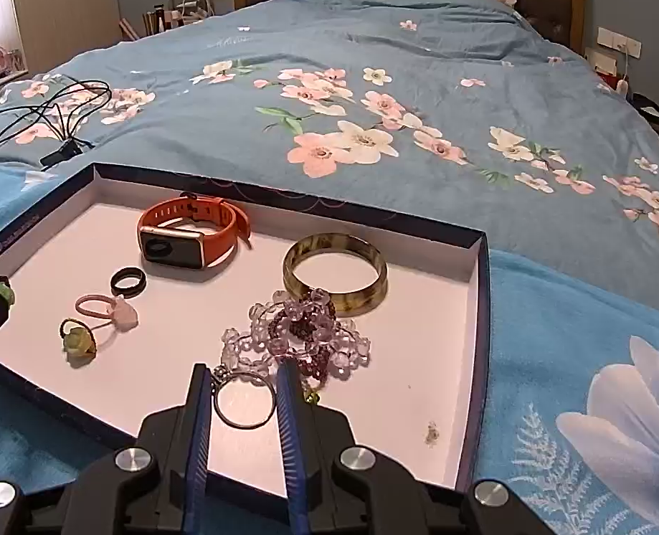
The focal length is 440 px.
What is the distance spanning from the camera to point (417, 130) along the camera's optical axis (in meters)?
0.632

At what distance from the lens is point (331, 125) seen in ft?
1.844

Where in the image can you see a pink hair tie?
(110, 309)

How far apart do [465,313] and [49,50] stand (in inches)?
105.18

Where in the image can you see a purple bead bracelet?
(305, 332)

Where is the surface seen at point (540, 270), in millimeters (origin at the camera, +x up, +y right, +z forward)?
(-1, 140, 268)

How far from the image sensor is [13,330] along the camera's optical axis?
0.681ft

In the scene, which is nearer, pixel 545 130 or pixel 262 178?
pixel 262 178

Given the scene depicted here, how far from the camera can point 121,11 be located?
2.335 m

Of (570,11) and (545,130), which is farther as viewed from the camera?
(570,11)

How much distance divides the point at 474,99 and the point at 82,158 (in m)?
0.771

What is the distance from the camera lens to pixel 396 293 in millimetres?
256

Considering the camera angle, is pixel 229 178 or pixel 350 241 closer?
pixel 350 241

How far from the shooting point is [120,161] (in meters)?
0.498

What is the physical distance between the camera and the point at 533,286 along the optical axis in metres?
0.260

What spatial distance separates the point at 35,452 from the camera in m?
0.155

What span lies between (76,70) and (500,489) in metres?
1.296

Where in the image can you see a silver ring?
[242, 401]

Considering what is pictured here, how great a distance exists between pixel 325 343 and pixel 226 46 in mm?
972

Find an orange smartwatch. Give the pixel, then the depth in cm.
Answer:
(192, 236), 24.6 cm

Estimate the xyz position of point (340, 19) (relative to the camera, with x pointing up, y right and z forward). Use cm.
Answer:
(83.8, 7.1, 133.8)

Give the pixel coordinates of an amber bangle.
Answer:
(334,272)
